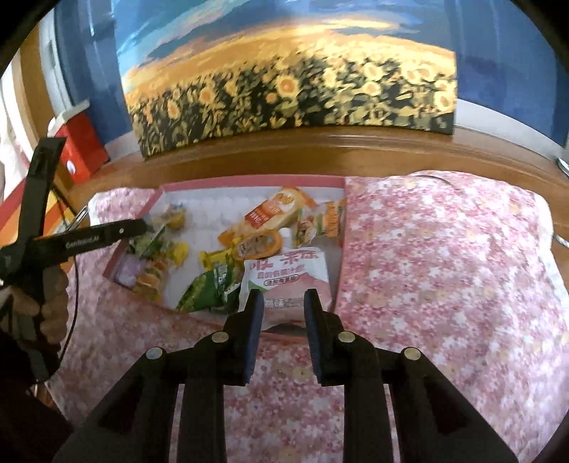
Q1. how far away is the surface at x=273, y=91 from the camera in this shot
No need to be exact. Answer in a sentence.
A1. It's about 24 centimeters away.

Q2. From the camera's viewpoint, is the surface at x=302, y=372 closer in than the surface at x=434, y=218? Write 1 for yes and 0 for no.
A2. 1

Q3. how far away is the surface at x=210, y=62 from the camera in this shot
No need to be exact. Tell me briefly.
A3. Roughly 22 centimeters from the viewpoint.

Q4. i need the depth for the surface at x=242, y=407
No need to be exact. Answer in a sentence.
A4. That's 9 centimeters.

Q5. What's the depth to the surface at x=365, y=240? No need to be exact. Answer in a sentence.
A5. I'd say 15 centimeters.

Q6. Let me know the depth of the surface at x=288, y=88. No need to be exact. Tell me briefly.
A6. Approximately 23 centimeters.

